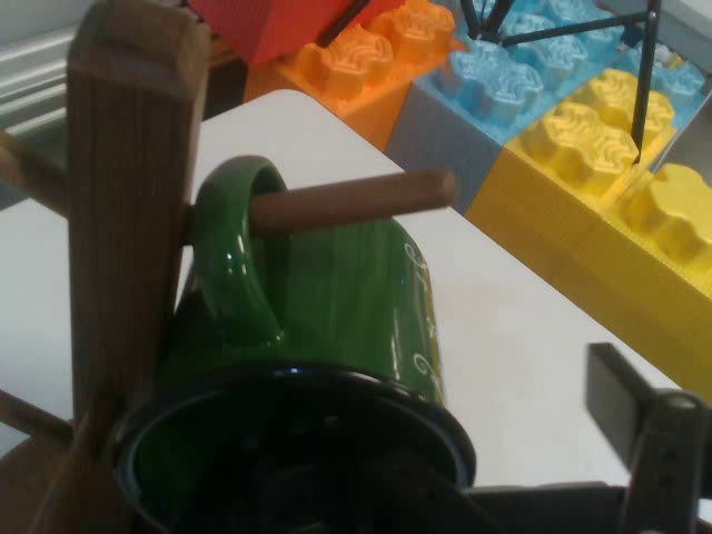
Where in the image can you see a dark green glazed mug? (335, 323)
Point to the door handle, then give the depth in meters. door handle not visible
round peg visible? Return a boolean. true
How far is point (245, 131) from me, looking through this camera in meters? Just the number. 0.604
Camera distance of the wooden mug tree @ (128, 213) in meters? Just the number. 0.139
